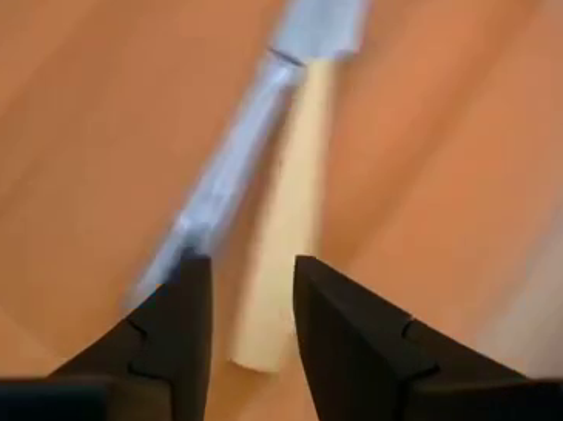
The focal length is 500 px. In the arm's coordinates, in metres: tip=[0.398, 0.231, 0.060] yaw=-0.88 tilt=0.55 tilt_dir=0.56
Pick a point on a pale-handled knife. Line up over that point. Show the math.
Pale-handled knife: pixel (286, 222)
Where the gripper would land: (226, 287)
Gap right in the image ≈ 0.020 m
Gap up in the image ≈ 0.021 m
Image right, in the arm's axes = (cos(yaw), sin(yaw)) = (cos(-0.88), sin(-0.88)) = (0.637, -0.771)
Image up, in the arm's axes = (-sin(yaw), cos(yaw)) = (0.771, 0.637)
Move = gap right * image right + gap up * image up = 0.020 * (0.637, -0.771) + 0.021 * (0.771, 0.637) = (0.029, -0.002) m
New position = tip + move = (0.398, 0.231) + (0.029, -0.002) = (0.427, 0.229) m
Length of the move = sqrt(0.029^2 + (-0.002)^2) = 0.029 m
Already lined up (within 0.02 m)? 0.029 >= 0.02, so no
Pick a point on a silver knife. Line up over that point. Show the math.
Silver knife: pixel (229, 178)
Where the gripper would land: (226, 287)
Gap right in the image ≈ 0.000 m
Gap up in the image ≈ 0.036 m
Image right, in the arm's axes = (cos(yaw), sin(yaw)) = (cos(-0.88), sin(-0.88)) = (0.637, -0.771)
Image up, in the arm's axes = (-sin(yaw), cos(yaw)) = (0.771, 0.637)
Move = gap right * image right + gap up * image up = 0.000 * (0.637, -0.771) + 0.036 * (0.771, 0.637) = (0.028, 0.023) m
New position = tip + move = (0.398, 0.231) + (0.028, 0.023) = (0.426, 0.254) m
Length of the move = sqrt(0.028^2 + 0.023^2) = 0.036 m
Already lined up (within 0.02 m)? 0.036 >= 0.02, so no
